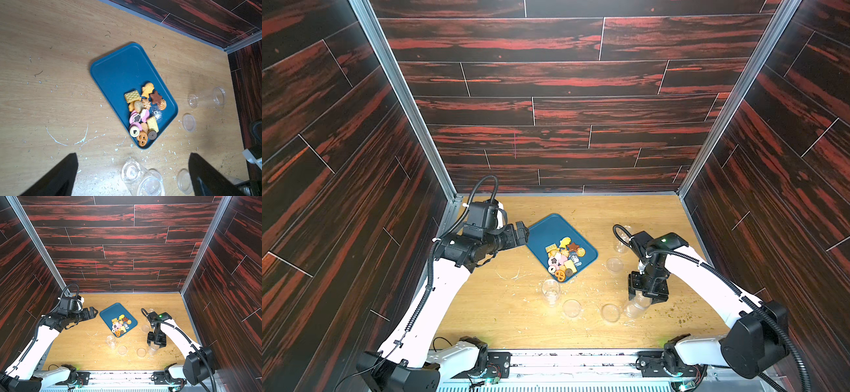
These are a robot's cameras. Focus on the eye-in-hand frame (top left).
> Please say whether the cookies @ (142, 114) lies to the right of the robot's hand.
yes
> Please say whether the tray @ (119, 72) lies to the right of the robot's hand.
no
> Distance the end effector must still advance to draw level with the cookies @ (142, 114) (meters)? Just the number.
0.235
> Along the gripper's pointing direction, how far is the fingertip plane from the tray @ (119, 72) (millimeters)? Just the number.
320
